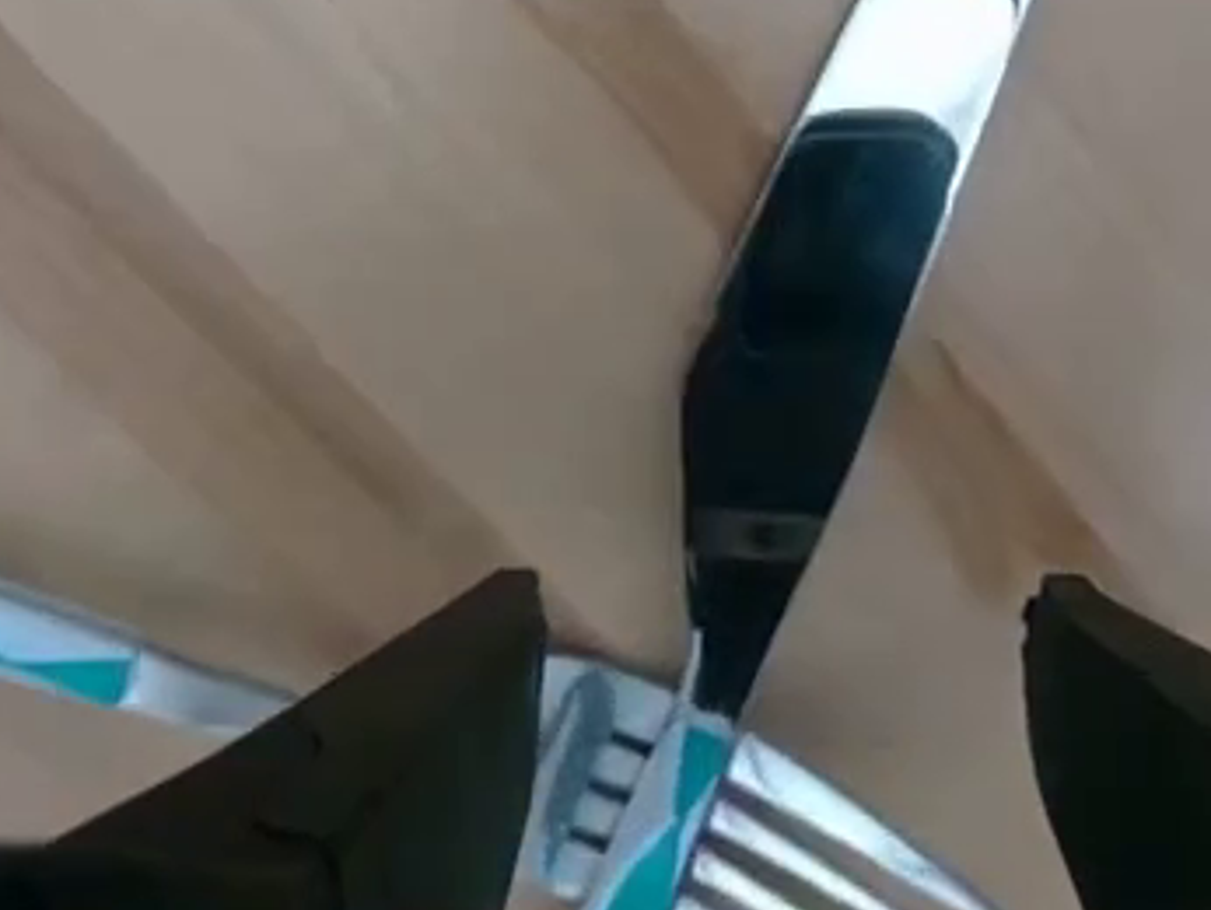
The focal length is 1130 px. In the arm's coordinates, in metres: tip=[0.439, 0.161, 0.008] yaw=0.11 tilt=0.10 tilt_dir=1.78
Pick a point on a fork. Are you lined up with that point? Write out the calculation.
Fork: at (757, 852)
Spot straight below the gripper: (783, 590)
Gap right in the image ≈ -0.003 m
Gap up in the image ≈ -0.032 m
Image right, in the arm's axes = (cos(yaw), sin(yaw)) = (cos(0.11), sin(0.11)) = (0.994, 0.110)
Image up, in the arm's axes = (-sin(yaw), cos(yaw)) = (-0.110, 0.994)
Move = gap right * image right + gap up * image up = -0.003 * (0.994, 0.110) + (-0.032) * (-0.110, 0.994) = (0.001, -0.032) m
New position = tip + move = (0.439, 0.161) + (0.001, -0.032) = (0.440, 0.129) m
Distance to move = sqrt(0.001^2 + (-0.032)^2) = 0.032 m
Lined up (within 0.02 m)? 0.032 >= 0.02, so no
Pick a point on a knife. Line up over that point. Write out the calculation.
Knife: at (820, 306)
Spot straight below the gripper: (783, 590)
Gap right in the image ≈ 0.002 m
Gap up in the image ≈ 0.029 m
Image right, in the arm's axes = (cos(yaw), sin(yaw)) = (cos(0.11), sin(0.11)) = (0.994, 0.110)
Image up, in the arm's axes = (-sin(yaw), cos(yaw)) = (-0.110, 0.994)
Move = gap right * image right + gap up * image up = 0.002 * (0.994, 0.110) + 0.029 * (-0.110, 0.994) = (-0.001, 0.029) m
New position = tip + move = (0.439, 0.161) + (-0.001, 0.029) = (0.438, 0.190) m
Distance to move = sqrt((-0.001)^2 + 0.029^2) = 0.029 m
Lined up to begin with (within 0.02 m)? 0.029 >= 0.02, so no
